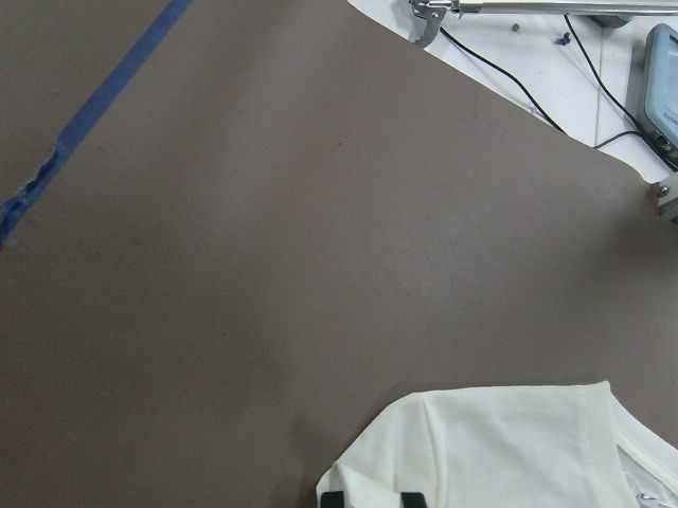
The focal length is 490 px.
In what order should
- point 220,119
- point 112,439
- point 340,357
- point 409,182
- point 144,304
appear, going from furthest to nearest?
point 409,182 → point 220,119 → point 340,357 → point 144,304 → point 112,439

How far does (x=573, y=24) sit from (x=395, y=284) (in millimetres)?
567

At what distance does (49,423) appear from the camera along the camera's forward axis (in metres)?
0.19

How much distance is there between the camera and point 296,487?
0.22 metres

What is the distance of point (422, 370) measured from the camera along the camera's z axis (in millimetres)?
260

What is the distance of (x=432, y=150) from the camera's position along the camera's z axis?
1.063ft

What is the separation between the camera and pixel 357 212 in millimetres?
283

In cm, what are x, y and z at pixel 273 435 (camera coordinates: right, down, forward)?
(-2.9, 8.0, 22.0)

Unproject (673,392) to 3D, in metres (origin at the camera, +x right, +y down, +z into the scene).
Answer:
(0.218, 0.089, 0.320)

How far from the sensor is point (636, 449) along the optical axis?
0.29 m

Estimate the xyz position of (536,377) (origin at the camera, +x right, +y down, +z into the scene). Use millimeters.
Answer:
(114, 70, 285)

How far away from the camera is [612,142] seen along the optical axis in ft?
1.91

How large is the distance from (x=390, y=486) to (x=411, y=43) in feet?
0.96

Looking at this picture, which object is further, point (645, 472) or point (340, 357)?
point (645, 472)

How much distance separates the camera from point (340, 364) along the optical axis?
9.63 inches

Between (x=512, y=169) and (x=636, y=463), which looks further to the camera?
(x=512, y=169)

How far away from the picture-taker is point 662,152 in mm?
596

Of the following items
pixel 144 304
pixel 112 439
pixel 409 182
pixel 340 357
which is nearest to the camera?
pixel 112 439

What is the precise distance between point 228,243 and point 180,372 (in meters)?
0.07

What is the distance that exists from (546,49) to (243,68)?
46.3 centimetres

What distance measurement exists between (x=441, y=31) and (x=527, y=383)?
0.41 metres

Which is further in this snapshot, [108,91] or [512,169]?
[512,169]

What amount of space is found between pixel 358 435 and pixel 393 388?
0.099 feet
